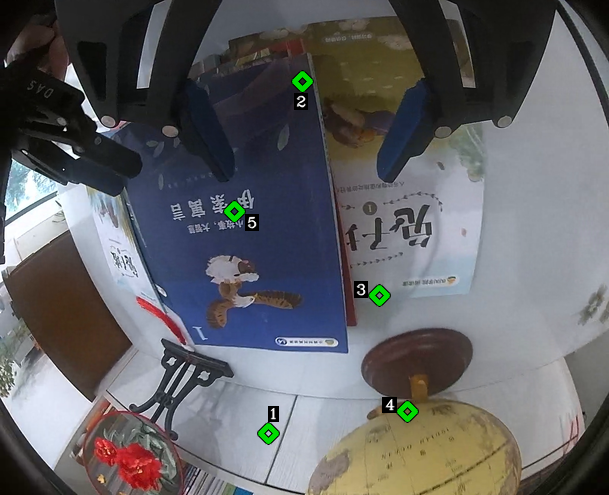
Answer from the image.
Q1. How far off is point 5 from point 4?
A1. About 20.1 cm.

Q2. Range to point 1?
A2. About 27.0 cm.

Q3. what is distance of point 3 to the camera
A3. About 19.3 cm.

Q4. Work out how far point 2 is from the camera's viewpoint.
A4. About 10.2 cm.

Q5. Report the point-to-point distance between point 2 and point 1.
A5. About 42.1 cm.

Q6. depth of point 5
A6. About 14.4 cm.

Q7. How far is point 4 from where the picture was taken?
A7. About 13.8 cm.

